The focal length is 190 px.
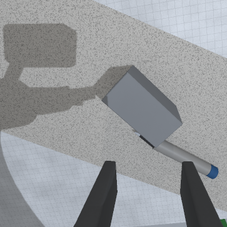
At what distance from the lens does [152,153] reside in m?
0.28

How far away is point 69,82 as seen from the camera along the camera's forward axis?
263mm

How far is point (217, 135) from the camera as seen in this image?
0.818ft

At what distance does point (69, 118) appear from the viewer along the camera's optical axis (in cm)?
28.2

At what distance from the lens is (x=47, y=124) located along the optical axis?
0.29 meters

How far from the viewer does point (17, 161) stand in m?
0.33

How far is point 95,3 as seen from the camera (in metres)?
0.22

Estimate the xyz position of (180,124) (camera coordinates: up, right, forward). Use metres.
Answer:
(-0.011, 0.069, 0.191)

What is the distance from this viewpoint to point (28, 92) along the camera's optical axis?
280mm

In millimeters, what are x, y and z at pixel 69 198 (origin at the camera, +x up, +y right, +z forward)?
(-135, -67, 335)

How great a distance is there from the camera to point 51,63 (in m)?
0.26

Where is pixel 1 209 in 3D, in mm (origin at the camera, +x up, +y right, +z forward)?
(-158, -181, 368)
